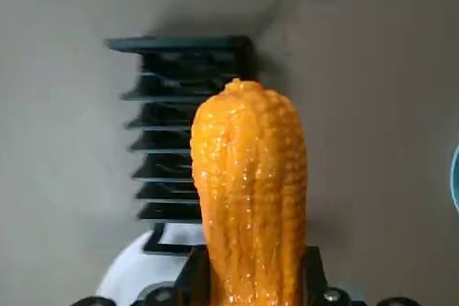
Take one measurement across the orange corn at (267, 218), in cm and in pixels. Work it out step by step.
Actual size ≈ 3.8 cm
Edges: (201, 218), (305, 218)
Apparent size = 305 − 201 = 104 px
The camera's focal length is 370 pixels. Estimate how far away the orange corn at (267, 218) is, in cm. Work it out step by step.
Depth = focal length × actual size / apparent size = 370 × 3.8 / 104 = 13.5 cm
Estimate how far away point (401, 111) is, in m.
0.402
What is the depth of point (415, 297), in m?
0.464
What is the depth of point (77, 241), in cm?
48.4
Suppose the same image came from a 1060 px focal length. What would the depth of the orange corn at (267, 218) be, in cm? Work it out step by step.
Depth = focal length × actual size / apparent size = 1060 × 3.8 / 104 = 38.7 cm
